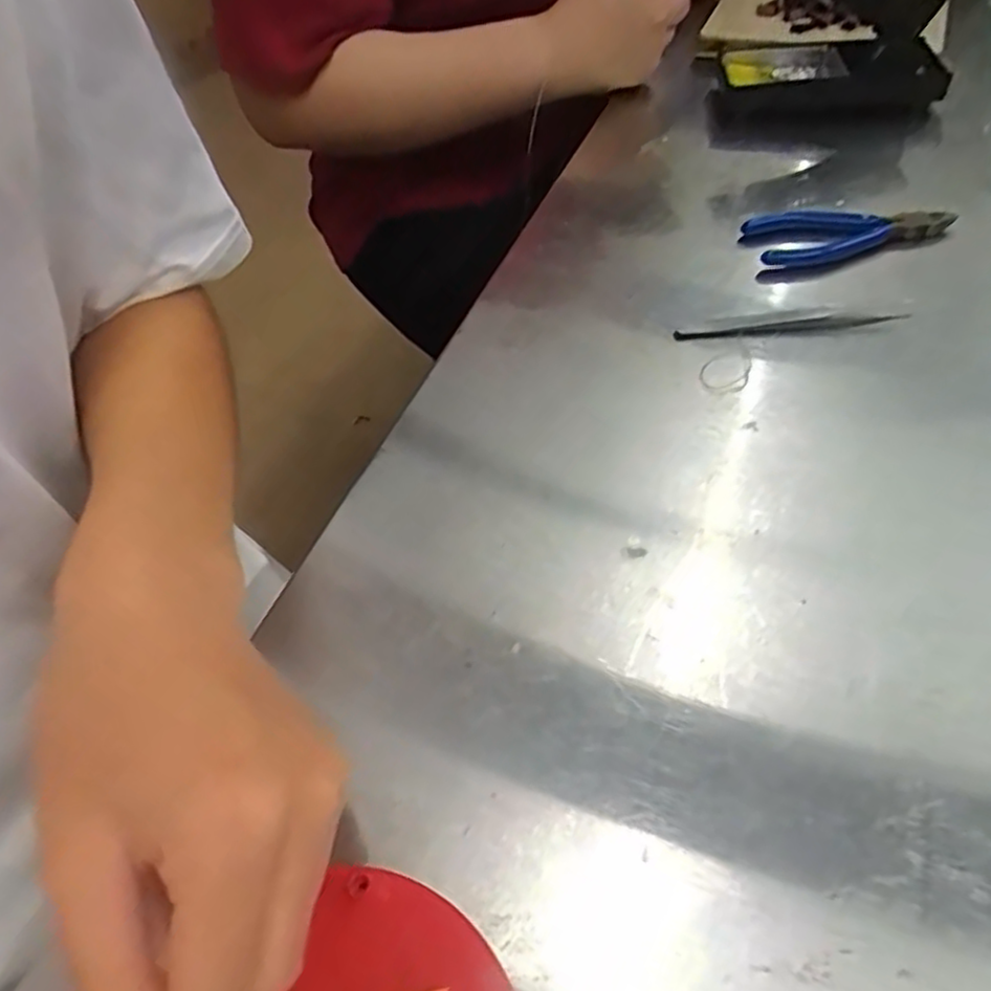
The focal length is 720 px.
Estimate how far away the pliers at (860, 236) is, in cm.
46.6
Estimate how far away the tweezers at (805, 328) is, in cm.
41.9
